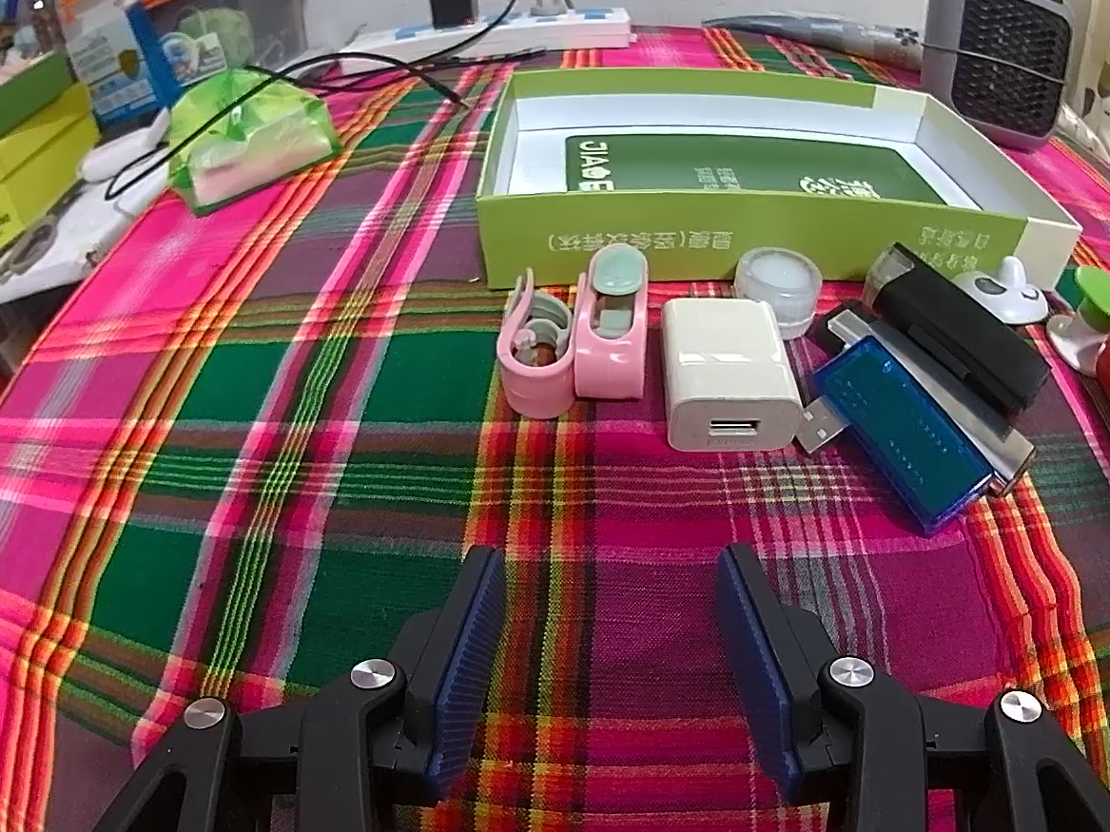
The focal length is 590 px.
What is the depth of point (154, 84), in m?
0.40
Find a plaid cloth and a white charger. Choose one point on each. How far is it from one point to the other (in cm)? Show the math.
Plaid cloth: at (230, 432), depth ≈ 15.5 cm
White charger: at (728, 373), depth ≈ 14.1 cm
Offset across the image ≈ 14.8 cm
Depth offset = 15.5 − 14.1 = 1.4 cm
Total distance = √(offset across the image² + depth offset²) = √(14.8² + 1.4²) = 14.9 cm
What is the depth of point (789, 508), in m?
0.14
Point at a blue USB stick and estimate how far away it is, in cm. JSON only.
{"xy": [902, 432], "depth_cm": 13.2}
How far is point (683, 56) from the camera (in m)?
0.41
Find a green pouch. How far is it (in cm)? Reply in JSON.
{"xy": [249, 140], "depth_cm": 23.8}
